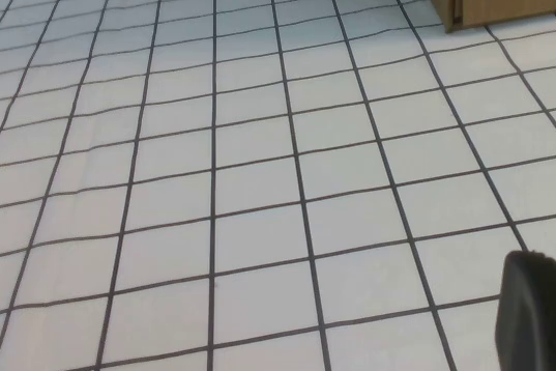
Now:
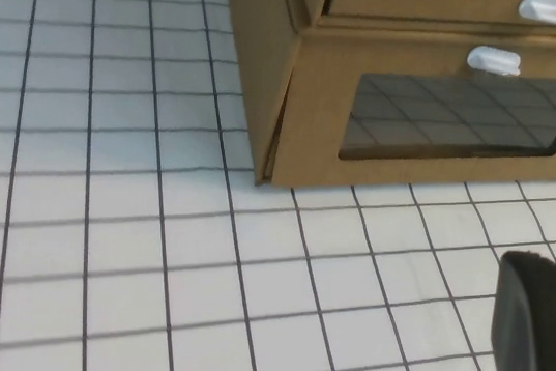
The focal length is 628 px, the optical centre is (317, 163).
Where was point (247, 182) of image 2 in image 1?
[438, 32]
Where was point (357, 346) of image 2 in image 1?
out of view
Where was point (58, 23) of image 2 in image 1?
out of view
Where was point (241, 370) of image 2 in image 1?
[466, 163]
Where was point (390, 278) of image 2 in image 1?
out of view
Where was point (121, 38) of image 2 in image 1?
out of view
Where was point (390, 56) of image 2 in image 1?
out of view
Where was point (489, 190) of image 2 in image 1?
out of view
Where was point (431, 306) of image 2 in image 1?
out of view
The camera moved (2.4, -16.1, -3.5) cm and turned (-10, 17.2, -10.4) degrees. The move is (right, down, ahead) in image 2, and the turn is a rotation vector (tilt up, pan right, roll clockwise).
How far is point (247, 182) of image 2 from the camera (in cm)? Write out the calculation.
In image 1: (438, 32)
Lens distortion: small
Without the rotation = (438, 32) rotated by (10, -17.2, 10.4) degrees = (282, -77)
Shift in y = -77 - 182 = -259 px
Pixels from centre = -77 - 163 = -240 px
Depth = (focal length * move down - pixels from centre * move ahead) / shift = (628 * (-16.1) - (-240) * (-3.5)) / (-259) = (-10110.8 - 840) / (-259) = -10950.8 / (-259) = 42.3 cm
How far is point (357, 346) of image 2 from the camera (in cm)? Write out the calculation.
In image 1: out of view, so can't triangulate
Depth by eye ~ 36.5 cm
